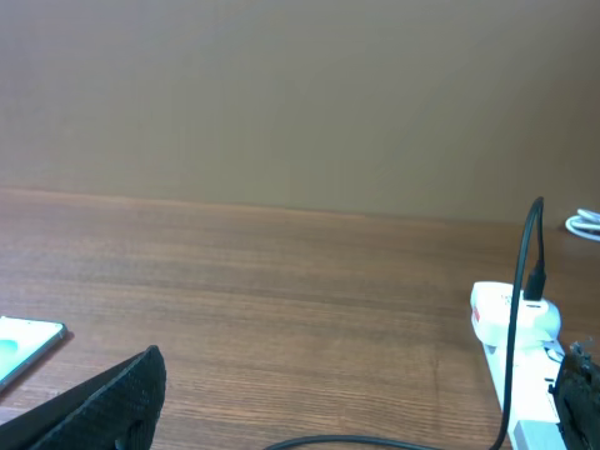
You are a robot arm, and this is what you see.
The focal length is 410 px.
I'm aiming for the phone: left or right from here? Looks like left.
